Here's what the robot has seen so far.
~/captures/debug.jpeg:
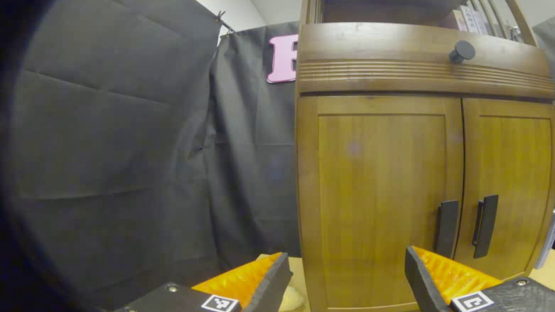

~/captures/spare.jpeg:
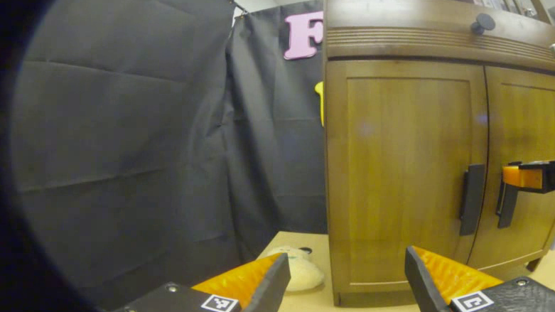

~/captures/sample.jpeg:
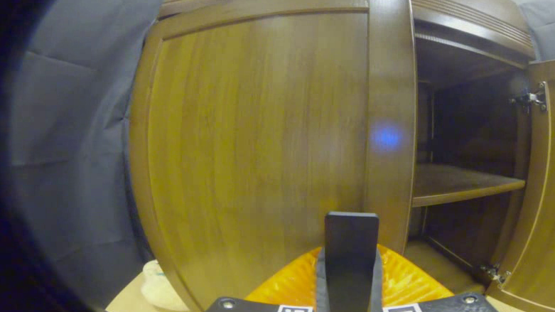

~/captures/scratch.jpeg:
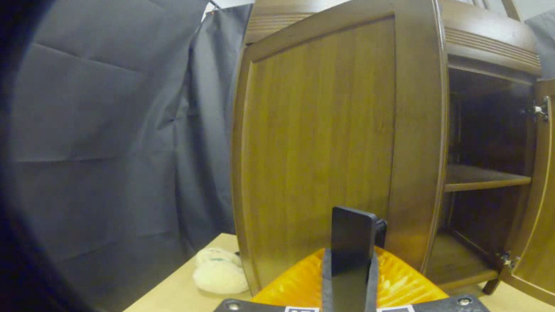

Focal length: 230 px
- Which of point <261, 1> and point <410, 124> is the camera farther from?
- point <261, 1>
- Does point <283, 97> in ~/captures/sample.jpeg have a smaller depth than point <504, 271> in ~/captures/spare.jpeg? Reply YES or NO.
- YES
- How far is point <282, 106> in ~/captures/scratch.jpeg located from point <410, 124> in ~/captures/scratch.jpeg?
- 3.8 inches
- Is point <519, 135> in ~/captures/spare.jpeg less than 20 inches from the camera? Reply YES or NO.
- YES
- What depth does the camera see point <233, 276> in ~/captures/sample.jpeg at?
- 8.0 inches
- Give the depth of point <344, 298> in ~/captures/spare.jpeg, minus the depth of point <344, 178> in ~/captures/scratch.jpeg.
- 10.9 inches
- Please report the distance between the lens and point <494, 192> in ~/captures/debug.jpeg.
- 8.6 inches
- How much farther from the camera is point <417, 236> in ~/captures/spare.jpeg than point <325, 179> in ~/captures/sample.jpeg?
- 6.0 inches
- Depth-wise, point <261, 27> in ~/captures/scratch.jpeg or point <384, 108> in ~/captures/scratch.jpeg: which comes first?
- point <384, 108> in ~/captures/scratch.jpeg
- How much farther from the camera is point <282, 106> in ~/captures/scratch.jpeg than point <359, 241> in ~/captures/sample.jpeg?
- 2.5 inches
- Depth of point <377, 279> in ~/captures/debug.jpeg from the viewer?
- 11.1 inches
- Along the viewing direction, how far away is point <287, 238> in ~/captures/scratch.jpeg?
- 6.8 inches
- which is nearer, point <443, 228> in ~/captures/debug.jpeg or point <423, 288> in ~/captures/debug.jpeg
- point <423, 288> in ~/captures/debug.jpeg
